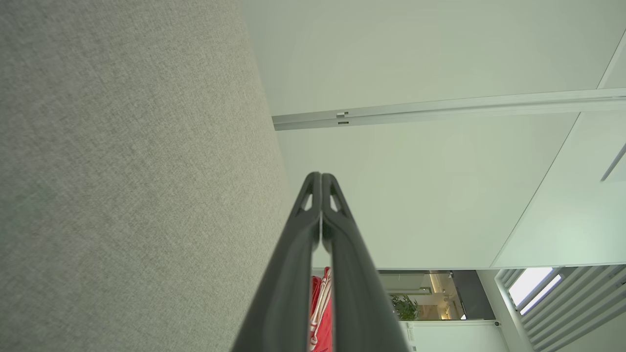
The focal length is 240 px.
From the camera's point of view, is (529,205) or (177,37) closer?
(177,37)

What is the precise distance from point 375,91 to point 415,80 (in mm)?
111

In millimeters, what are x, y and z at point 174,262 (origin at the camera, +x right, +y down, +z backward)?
(-101, 69, -172)

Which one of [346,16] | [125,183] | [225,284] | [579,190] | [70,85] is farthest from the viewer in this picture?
[579,190]

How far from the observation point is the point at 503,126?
0.715m

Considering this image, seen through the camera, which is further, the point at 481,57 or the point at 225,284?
the point at 481,57

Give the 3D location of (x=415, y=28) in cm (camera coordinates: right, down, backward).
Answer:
(25.0, -33.9, -57.5)

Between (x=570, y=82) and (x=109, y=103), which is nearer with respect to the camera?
(x=109, y=103)

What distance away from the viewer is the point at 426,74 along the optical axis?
2.110ft

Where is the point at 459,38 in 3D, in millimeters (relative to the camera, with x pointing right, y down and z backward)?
(363, -319, -581)

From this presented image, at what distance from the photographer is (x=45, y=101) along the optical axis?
100 millimetres

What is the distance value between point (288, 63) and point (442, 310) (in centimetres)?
352.1

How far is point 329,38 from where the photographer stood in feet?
1.994

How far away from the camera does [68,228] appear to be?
4.30 inches

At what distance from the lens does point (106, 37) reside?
0.412 ft

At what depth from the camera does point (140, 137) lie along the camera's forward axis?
0.483ft

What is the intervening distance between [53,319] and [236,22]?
0.991 ft

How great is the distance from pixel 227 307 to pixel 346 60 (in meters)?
0.613

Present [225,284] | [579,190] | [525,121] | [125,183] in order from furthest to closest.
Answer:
[579,190], [525,121], [225,284], [125,183]

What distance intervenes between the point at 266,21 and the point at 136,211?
0.598m

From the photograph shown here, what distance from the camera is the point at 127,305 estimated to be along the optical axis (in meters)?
0.137

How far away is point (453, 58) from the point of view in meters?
0.612

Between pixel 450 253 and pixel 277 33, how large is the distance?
1.164 meters
